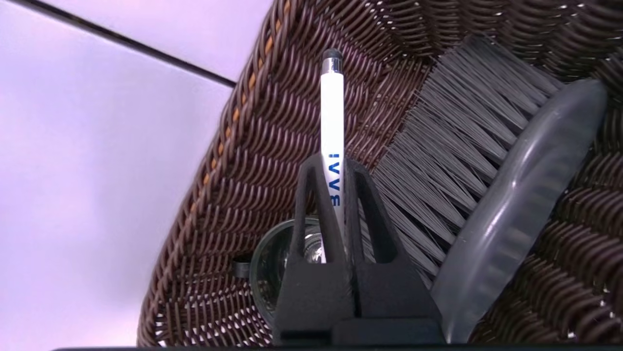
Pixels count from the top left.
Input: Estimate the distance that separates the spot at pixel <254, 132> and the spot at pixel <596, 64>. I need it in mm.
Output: Best guess: 168 mm.
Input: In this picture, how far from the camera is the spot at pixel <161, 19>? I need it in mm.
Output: Its depth is about 128 mm.
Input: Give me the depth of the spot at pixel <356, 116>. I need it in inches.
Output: That's 9.2 in.
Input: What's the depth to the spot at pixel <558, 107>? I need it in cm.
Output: I'd estimate 12.6 cm.
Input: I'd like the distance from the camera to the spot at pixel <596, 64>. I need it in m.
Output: It's about 0.140 m away.
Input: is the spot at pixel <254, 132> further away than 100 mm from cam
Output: yes
